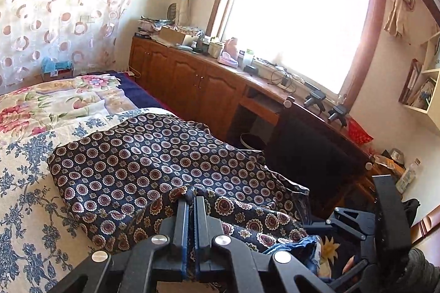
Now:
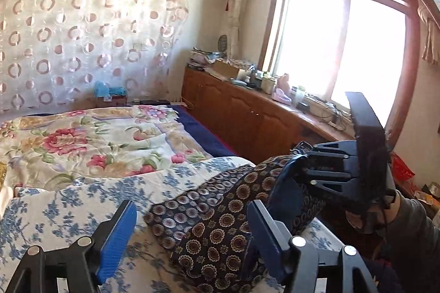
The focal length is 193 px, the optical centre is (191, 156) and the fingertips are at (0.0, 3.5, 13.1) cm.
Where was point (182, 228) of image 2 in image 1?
[79, 169]
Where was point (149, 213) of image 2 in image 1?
[51, 155]
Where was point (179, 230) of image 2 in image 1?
[76, 170]
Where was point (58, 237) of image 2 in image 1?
out of view
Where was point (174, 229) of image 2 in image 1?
[71, 170]
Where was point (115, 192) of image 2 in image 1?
[29, 146]
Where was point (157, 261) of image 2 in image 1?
[50, 206]
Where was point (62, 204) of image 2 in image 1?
out of view
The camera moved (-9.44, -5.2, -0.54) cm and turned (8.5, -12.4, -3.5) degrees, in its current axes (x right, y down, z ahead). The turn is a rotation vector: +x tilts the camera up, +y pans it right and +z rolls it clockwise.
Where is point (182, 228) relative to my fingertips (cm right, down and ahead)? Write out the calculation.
In image 1: (79, 169)
Lens distortion: too large to triangulate
Depth by eye ≈ 25.7 cm
Right of the camera ≈ -1.3 cm
Down from the camera ≈ 10.1 cm
From the fingertips = (right, down, depth) − fingertips = (-1.3, 10.1, 25.7) − (0.0, 3.5, 13.1) = (-1.3, 6.6, 12.6) cm
Would the fingertips close on that exact spot? no
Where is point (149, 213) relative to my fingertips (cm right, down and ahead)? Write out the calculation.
In image 1: (51, 155)
Lens distortion: too large to triangulate
Depth by eye ≈ 27.2 cm
Right of the camera ≈ -6.3 cm
Down from the camera ≈ 8.5 cm
From the fingertips = (right, down, depth) − fingertips = (-6.3, 8.5, 27.2) − (0.0, 3.5, 13.1) = (-6.3, 5.0, 14.1) cm
Would the fingertips close on that exact spot? no
